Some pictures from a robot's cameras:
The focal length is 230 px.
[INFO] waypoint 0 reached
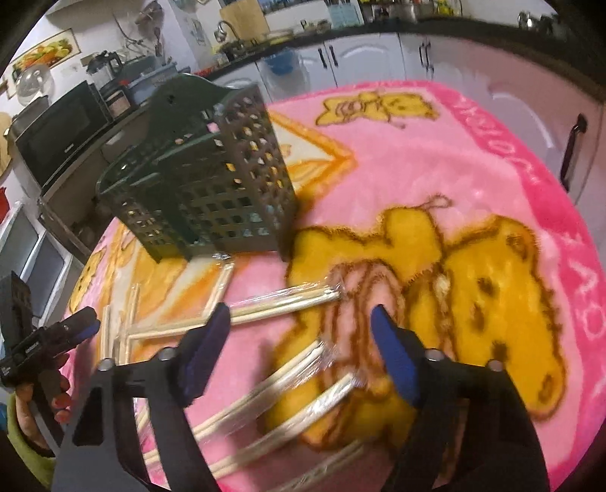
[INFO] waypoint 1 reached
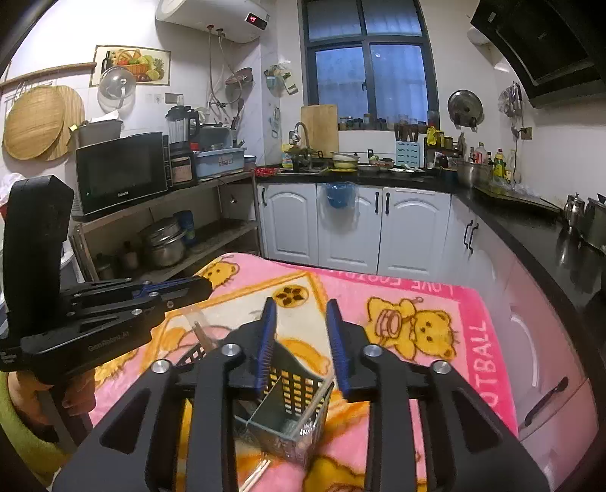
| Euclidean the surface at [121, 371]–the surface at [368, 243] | 54.6 in |
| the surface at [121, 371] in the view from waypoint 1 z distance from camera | 12.1 in |
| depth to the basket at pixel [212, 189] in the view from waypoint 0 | 5.7 in |
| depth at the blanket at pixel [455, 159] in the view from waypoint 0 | 7.5 in |
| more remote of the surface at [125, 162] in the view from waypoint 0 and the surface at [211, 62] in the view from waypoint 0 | the surface at [211, 62] in the view from waypoint 0 |
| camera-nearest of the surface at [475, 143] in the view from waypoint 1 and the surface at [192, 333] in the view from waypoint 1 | the surface at [192, 333] in the view from waypoint 1 |
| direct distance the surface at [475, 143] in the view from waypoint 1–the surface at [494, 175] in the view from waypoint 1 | 16.3 in |
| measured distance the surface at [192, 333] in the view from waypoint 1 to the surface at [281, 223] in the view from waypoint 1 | 48.8 in |
